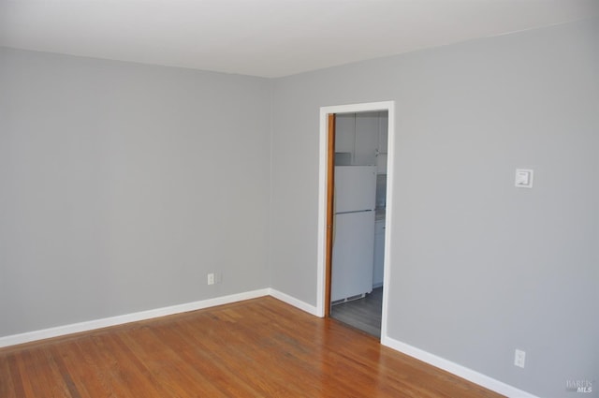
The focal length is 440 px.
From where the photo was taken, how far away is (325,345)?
401 cm

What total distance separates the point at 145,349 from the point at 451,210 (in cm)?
283

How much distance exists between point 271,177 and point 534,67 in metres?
3.10

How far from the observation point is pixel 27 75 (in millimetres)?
3721

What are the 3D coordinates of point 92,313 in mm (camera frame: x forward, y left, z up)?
(4184, 1978, -1090)

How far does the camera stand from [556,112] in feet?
9.20

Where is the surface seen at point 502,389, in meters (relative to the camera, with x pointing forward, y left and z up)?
(3.14, -1.45, -1.36)

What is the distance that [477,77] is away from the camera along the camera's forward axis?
320cm

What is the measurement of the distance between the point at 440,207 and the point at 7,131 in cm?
362

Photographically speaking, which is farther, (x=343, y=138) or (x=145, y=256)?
(x=343, y=138)

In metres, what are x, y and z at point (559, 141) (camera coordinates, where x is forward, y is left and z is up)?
(2.80, -1.66, 0.36)

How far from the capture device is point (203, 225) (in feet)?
15.8

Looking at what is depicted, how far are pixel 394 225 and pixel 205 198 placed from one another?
2101mm

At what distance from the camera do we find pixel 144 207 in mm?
4402

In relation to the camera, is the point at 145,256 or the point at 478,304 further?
the point at 145,256

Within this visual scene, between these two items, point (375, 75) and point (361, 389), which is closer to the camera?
point (361, 389)

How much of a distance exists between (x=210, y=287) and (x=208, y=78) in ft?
7.51

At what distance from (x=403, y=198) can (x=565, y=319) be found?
1480 millimetres

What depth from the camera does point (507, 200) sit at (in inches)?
121

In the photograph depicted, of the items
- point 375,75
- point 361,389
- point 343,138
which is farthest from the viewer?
point 343,138

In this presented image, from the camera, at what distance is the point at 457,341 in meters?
3.42

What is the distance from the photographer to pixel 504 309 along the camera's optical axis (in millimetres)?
3121

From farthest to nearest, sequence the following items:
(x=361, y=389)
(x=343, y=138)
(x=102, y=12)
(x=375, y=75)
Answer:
(x=343, y=138), (x=375, y=75), (x=361, y=389), (x=102, y=12)
